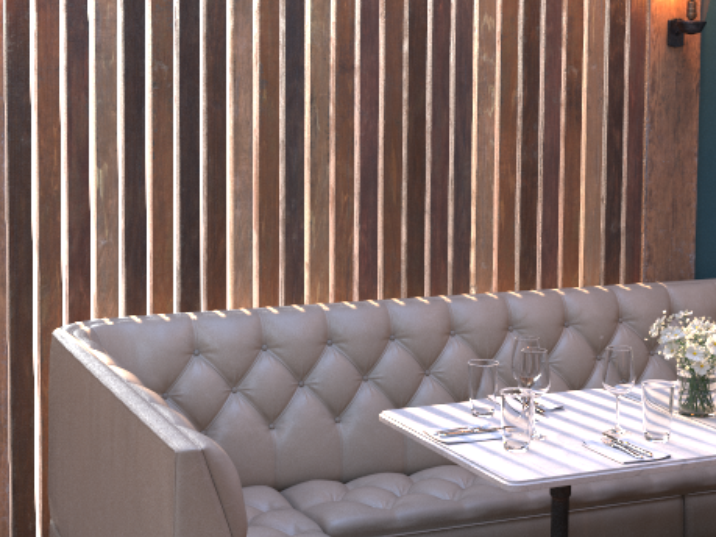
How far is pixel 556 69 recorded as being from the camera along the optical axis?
5273 millimetres

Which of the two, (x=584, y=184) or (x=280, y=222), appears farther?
(x=584, y=184)

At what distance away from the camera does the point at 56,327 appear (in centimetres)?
466

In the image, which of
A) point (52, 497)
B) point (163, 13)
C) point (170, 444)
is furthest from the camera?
point (163, 13)

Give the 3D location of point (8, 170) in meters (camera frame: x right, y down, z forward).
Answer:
(-1.15, -0.32, 4.53)

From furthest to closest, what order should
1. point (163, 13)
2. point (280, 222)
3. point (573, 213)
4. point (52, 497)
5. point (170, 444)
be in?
point (573, 213) → point (280, 222) → point (163, 13) → point (52, 497) → point (170, 444)

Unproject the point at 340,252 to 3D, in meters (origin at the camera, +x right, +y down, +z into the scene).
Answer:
(-0.06, -0.06, 5.03)

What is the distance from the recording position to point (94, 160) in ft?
15.3

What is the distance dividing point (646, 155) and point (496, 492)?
165 centimetres

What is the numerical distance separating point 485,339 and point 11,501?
1738mm

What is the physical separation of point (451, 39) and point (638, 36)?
2.66 ft

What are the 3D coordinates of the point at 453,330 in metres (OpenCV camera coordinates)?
(0.35, 0.22, 5.03)

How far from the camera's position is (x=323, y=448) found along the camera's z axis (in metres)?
4.73

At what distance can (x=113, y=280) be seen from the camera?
4.71m

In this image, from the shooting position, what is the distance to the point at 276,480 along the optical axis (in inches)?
185

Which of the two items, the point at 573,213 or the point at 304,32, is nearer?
the point at 304,32

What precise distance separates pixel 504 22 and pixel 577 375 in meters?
1.35

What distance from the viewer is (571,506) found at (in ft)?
15.2

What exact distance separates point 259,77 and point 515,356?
147 cm

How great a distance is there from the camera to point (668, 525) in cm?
476

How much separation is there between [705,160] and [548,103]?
0.81 m

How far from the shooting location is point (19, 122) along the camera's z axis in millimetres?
4517
